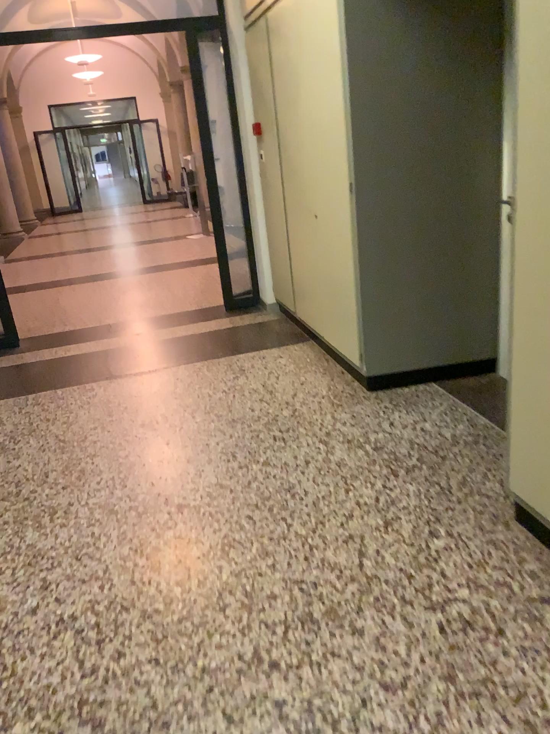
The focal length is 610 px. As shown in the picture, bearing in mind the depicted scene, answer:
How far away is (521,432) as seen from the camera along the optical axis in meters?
2.01

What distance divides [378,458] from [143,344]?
2535 mm

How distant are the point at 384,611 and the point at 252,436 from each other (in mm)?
1389

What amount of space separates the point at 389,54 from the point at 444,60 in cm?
27

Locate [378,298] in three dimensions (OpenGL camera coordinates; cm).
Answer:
(57, 33, -331)

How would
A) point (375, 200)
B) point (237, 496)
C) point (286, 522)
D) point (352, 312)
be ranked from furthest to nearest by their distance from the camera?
point (352, 312) > point (375, 200) > point (237, 496) > point (286, 522)

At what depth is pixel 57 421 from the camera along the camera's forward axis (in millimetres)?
3611

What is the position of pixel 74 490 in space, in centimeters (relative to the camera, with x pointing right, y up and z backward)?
(-94, -62, -285)

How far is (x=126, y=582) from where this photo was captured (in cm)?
219

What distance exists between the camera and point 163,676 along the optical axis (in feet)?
5.84

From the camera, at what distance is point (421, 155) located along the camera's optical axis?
3.08 m

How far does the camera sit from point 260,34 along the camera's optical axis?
4305 mm

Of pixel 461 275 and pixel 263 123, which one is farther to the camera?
pixel 263 123

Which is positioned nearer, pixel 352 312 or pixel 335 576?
pixel 335 576

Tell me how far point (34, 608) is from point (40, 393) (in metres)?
2.17

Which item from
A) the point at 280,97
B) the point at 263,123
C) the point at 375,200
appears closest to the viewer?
the point at 375,200

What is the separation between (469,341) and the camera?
3463 millimetres

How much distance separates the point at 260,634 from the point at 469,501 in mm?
1002

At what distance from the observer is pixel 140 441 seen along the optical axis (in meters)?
3.25

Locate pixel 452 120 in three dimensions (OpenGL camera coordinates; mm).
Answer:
(896, 1194, -3041)

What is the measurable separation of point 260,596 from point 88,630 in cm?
57

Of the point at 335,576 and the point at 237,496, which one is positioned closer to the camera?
the point at 335,576

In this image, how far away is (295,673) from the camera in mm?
1734
